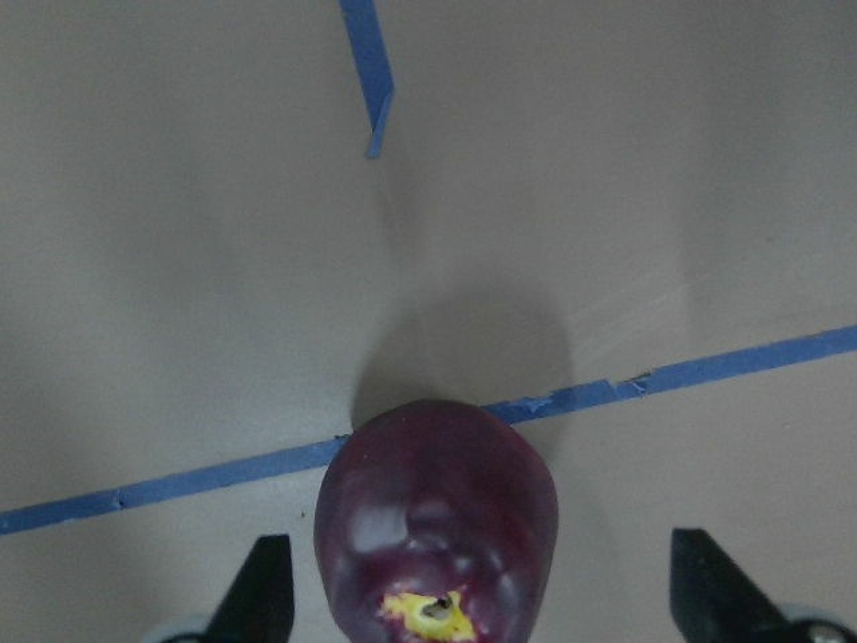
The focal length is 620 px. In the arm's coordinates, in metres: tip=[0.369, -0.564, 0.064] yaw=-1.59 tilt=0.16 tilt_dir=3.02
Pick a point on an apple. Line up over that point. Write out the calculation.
Apple: pixel (435, 524)
Where the gripper would land: (476, 544)
Gap right in the image ≈ -0.011 m
Gap up in the image ≈ 0.004 m
Image right, in the arm's axes = (cos(yaw), sin(yaw)) = (cos(-1.59), sin(-1.59)) = (-0.019, -1.000)
Image up, in the arm's axes = (-sin(yaw), cos(yaw)) = (1.000, -0.019)
Move = gap right × image right + gap up × image up = -0.011 × (-0.019, -1.000) + 0.004 × (1.000, -0.019) = (0.004, 0.011) m
New position = tip + move = (0.369, -0.564) + (0.004, 0.011) = (0.373, -0.553) m
Distance to move = √(0.004² + 0.011²) = 0.012 m
Lined up to begin with (within 0.02 m)? 0.012 < 0.02, so yes
